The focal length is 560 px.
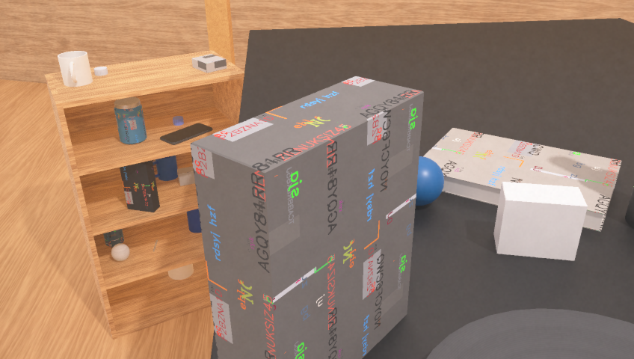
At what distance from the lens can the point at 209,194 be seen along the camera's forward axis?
1.077ft

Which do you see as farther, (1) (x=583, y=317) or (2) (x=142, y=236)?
(2) (x=142, y=236)

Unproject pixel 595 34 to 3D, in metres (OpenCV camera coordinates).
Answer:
(0.681, -0.355, 1.376)

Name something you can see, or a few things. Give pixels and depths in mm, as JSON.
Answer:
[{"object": "box", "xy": [539, 221], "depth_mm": 542}, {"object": "book", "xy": [522, 162], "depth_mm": 702}]

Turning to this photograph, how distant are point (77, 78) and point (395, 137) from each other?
54.62 inches

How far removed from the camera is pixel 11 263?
7.134ft

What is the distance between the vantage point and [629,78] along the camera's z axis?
3.497 feet

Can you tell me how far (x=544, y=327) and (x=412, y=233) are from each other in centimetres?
12.9

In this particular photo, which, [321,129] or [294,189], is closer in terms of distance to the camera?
[294,189]

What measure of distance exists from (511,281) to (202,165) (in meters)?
0.339

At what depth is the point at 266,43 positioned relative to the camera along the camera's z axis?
4.409 feet

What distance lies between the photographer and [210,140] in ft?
1.065

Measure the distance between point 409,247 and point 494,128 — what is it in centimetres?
47.0

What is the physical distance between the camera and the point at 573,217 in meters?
0.534

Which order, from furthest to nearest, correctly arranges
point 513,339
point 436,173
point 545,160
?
point 545,160, point 436,173, point 513,339

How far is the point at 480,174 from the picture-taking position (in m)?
0.675

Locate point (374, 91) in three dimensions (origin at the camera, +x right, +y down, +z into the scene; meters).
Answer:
(0.041, -0.062, 0.396)

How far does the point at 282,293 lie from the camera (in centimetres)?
33.2
